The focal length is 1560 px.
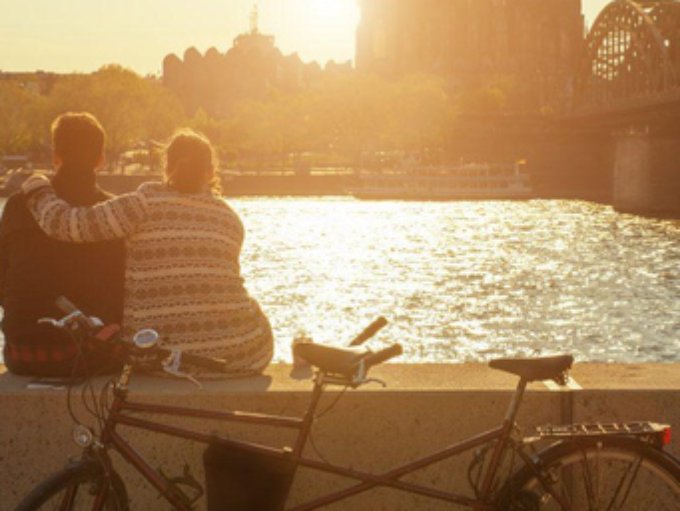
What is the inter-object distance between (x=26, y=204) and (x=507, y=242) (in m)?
64.2

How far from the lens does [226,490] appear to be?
586cm

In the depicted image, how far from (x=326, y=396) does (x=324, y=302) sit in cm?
3980

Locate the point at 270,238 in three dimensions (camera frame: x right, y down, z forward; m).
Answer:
(-3.28, -0.81, 74.17)

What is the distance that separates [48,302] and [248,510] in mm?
1309

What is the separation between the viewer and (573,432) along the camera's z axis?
572 centimetres

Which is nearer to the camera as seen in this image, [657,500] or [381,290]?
[657,500]

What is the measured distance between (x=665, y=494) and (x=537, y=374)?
714 millimetres

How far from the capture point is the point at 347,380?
5832 mm

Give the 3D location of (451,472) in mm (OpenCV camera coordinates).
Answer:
(436, 842, 6103)

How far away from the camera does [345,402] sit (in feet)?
20.1

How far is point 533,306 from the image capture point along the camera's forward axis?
43.6m

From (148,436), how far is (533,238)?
6718cm

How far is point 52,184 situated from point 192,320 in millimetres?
892

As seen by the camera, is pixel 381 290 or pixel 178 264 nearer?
pixel 178 264

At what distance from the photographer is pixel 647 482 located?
5911 millimetres

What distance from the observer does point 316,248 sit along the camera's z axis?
2648 inches

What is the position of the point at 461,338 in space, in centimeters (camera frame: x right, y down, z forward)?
(292, 198, 3734)

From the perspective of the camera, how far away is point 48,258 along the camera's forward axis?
6.56 metres

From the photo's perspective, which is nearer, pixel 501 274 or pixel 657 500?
pixel 657 500

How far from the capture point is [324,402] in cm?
609
